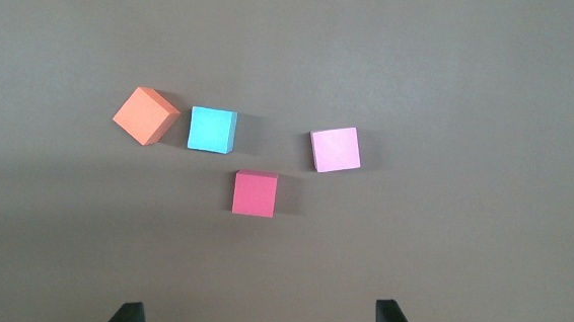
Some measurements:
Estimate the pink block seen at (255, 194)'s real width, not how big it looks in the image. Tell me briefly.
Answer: Around 6.1 centimetres, I'd say.
